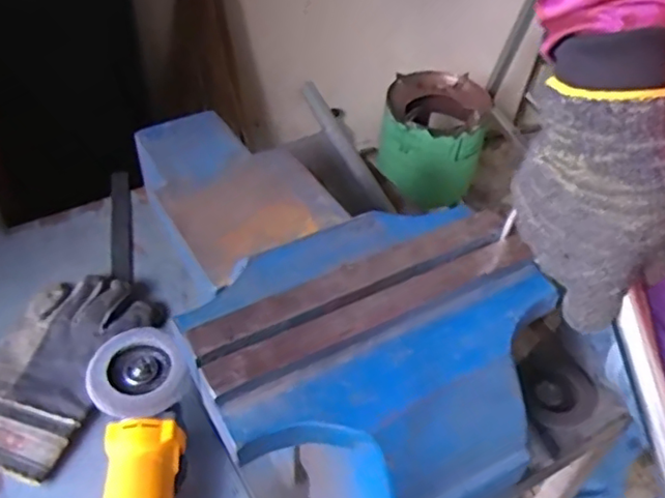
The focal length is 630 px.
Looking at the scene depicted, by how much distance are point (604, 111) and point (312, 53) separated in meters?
1.395

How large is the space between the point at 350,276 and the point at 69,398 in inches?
14.22

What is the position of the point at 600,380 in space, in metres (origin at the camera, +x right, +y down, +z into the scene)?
(0.284, 0.140, 0.675)

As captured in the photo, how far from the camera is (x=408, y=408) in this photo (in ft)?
1.255

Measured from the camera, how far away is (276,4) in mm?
1528

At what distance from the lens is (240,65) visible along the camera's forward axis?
1.559 meters

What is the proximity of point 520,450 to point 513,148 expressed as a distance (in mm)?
1626

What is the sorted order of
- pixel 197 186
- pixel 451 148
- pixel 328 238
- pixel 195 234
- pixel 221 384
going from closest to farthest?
pixel 221 384 → pixel 328 238 → pixel 195 234 → pixel 197 186 → pixel 451 148

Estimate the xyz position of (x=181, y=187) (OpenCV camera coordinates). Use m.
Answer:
(-0.150, -0.061, 0.618)

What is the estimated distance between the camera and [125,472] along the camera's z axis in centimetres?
51.8

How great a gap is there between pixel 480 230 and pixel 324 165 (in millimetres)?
503

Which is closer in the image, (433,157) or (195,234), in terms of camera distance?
(195,234)

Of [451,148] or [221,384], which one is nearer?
[221,384]

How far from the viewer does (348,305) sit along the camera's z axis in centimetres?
41.4

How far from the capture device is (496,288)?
0.451 m

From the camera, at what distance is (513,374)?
0.416m

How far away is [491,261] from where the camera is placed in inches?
17.81

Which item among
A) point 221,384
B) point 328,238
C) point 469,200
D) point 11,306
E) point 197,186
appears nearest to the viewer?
point 221,384

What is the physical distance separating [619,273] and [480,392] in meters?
0.114

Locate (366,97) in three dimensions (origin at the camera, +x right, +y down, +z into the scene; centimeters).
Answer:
(9.2, -41.5, 174.3)

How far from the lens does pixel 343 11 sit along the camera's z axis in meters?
1.579

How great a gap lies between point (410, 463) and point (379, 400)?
0.137 feet

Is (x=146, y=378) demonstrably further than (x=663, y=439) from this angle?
Yes
